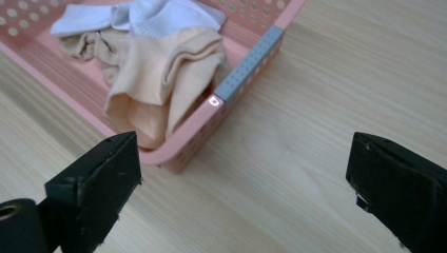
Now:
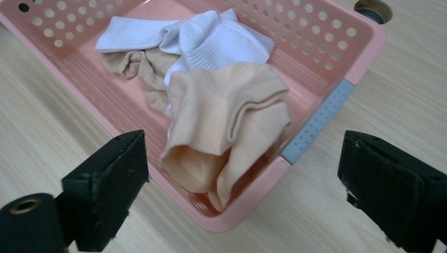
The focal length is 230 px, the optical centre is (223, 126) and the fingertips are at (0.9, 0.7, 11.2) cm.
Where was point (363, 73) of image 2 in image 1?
[291, 18]
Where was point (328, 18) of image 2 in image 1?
out of view
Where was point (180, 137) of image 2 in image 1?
[119, 87]
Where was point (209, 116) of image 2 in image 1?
[151, 72]
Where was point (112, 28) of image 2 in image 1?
[67, 15]
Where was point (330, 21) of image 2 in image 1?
out of view
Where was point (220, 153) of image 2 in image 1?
[161, 102]
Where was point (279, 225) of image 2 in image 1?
[236, 177]
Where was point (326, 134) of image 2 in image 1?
[276, 91]
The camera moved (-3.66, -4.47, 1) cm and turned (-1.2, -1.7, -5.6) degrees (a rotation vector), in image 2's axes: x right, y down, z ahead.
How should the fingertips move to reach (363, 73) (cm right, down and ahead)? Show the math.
Same point in image 1: (291, 18)
Lens distortion: small
Without the rotation = (291, 18) rotated by (1.2, 1.7, 5.6) degrees = (310, 19)
Parallax in y = 19 - 73 = -54 px
Pixels from centre = 19 - 126 = -107 px
Depth = (focal length × move down - pixels from centre × move ahead) / parallax = (230 × (-4.47) - (-107) × 1) / (-54) = (-1028.1 - (-107)) / (-54) = -921.1 / (-54) = 17.1 cm
Right of the camera = (x - centre x) × depth / focal length = (363 - 223) × 17.1 / 230 = 10.4 cm
Down from the camera = (y - centre y) × depth / focal length = (73 - 126) × 17.1 / 230 = -3.9 cm
From the fingertips = (right, down, depth) - fingertips = (10.4, -3.9, 17.1) - (0.9, 0.7, 11.2) = (9.5, -4.6, 5.9) cm
Between the fingers? no
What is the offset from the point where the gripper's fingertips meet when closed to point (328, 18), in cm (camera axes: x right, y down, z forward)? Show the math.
Same point in image 1: out of view, so can't triangulate
Depth ≈ 21.0 cm
Right of the camera = (x - centre x) × depth / focal length = (328 - 223) × 21.0 / 230 = 9.6 cm
Down from the camera = (y - centre y) × depth / focal length = (18 - 126) × 21.0 / 230 = -9.9 cm
From the fingertips = (right, down, depth) - fingertips = (9.6, -9.9, 21.0) - (0.9, 0.7, 11.2) = (8.7, -10.6, 9.8) cm
Between the fingers? no
